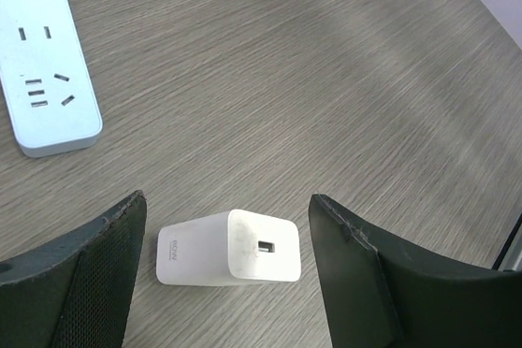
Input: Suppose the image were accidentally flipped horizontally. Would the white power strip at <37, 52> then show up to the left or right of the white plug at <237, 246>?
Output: Right.
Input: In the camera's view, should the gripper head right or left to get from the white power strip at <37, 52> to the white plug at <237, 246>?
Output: Right.
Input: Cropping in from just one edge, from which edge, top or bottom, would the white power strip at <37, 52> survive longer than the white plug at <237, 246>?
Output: Bottom.
